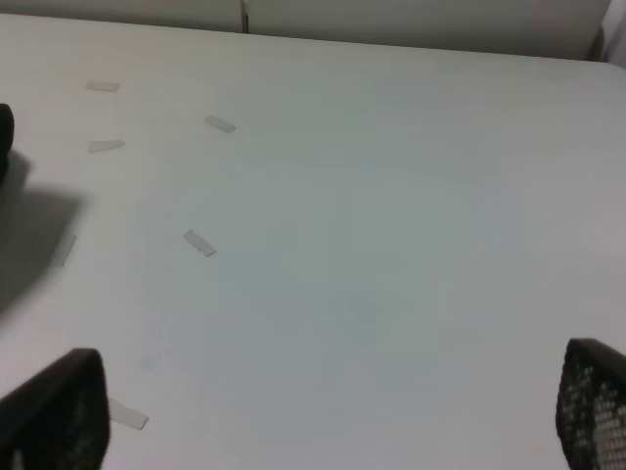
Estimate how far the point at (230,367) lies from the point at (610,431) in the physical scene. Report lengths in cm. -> 31.1 cm
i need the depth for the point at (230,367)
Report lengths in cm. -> 39.3 cm
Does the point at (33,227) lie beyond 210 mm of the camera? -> yep
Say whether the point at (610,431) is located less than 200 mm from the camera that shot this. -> yep
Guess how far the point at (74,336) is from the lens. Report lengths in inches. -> 15.9 in
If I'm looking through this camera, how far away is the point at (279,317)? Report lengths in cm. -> 42.4 cm
